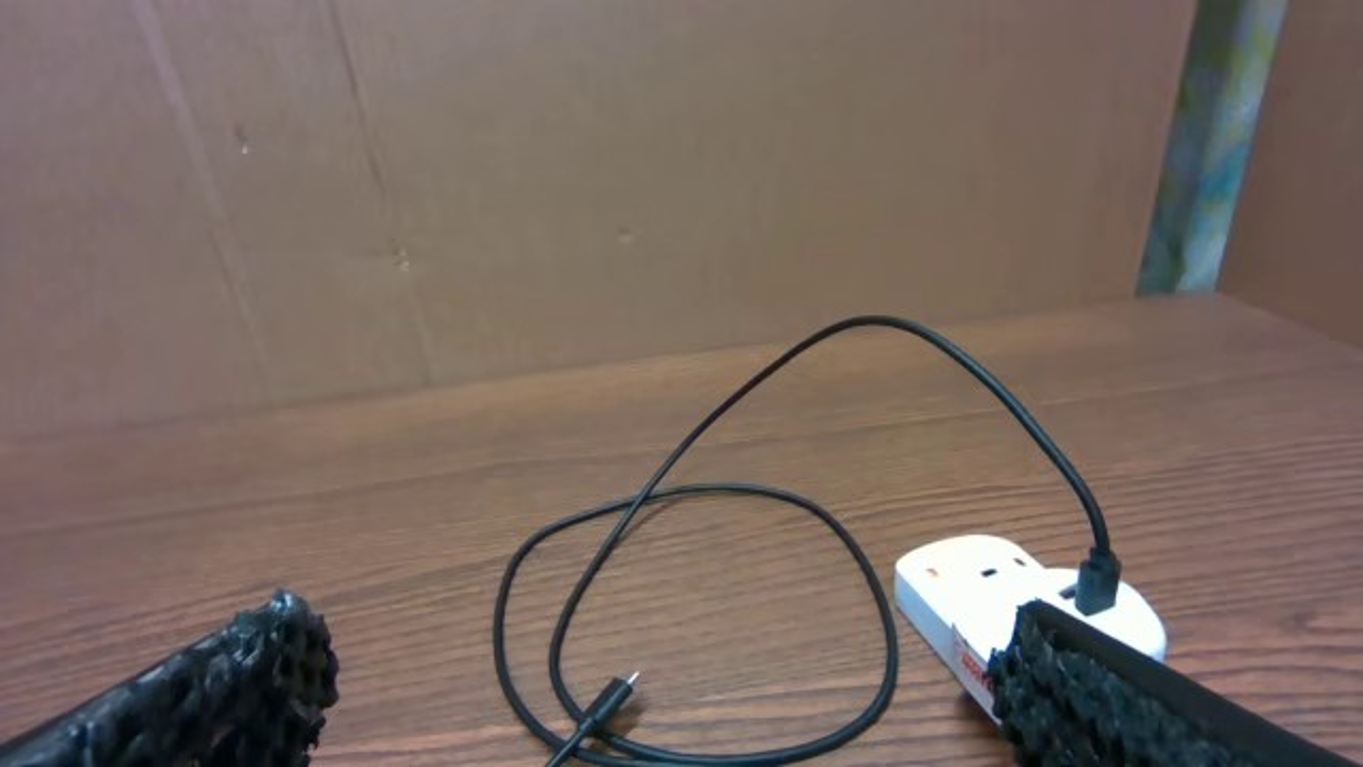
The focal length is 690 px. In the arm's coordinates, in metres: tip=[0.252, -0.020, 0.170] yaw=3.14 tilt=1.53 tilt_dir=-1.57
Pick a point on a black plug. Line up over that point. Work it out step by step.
Black plug: pixel (1099, 572)
Spot straight below the gripper: below the picture
Offset right in the picture ≈ 0.135 m
Offset up in the picture ≈ 0.112 m
Picture right, in the arm's axes = (cos(yaw), sin(yaw)) = (cos(3.14), sin(3.14)) = (-1.000, 0.002)
Picture up, in the arm's axes = (-sin(yaw), cos(yaw)) = (-0.002, -1.000)
Move = offset right × picture right + offset up × picture up = 0.135 × (-1.000, 0.002) + 0.112 × (-0.002, -1.000) = (-0.135, -0.112) m
New position = tip + move = (0.252, -0.020) + (-0.135, -0.112) = (0.117, -0.132) m
Distance to move = √((-0.135)² + (-0.112)²) = 0.175 m
Already lined up (within 0.02 m)? 0.175 ≥ 0.02, so no
